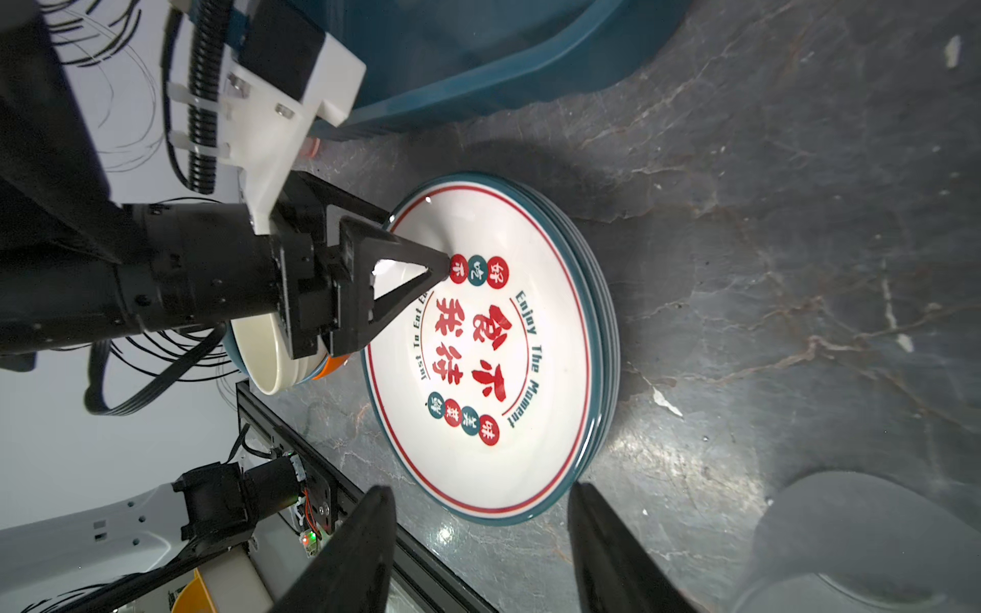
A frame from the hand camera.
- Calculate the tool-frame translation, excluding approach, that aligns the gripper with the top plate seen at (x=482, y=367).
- 0.4 centimeters to the right; 4.7 centimeters down
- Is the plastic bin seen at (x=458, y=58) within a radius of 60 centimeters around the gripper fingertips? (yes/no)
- yes
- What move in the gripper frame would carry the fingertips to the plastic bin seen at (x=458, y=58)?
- 1.1 centimeters to the left; 12.4 centimeters up; 23.0 centimeters forward
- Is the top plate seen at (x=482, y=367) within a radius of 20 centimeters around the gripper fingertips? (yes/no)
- yes
